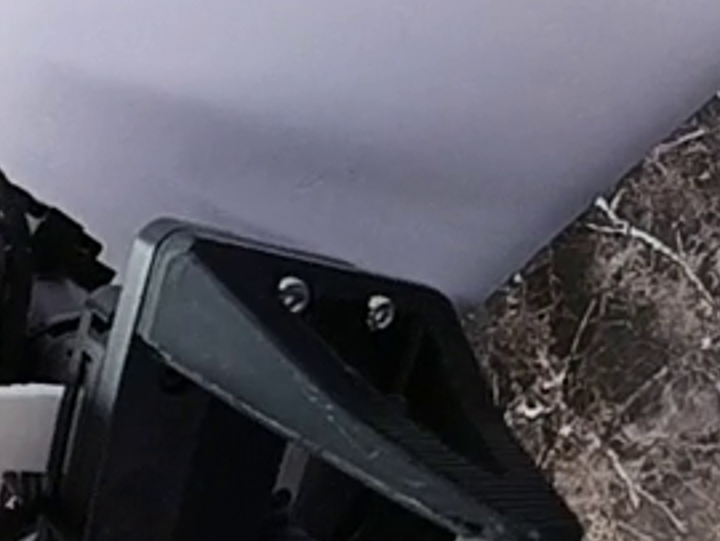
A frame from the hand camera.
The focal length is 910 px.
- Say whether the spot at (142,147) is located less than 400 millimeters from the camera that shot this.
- No.
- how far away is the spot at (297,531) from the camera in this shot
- 19.6 centimeters.
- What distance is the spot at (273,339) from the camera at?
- 14.4 centimeters.
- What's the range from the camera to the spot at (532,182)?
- 69.2 centimeters.
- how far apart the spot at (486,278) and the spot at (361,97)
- 18.7 centimeters.
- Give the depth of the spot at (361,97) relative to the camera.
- 64.2 centimeters.
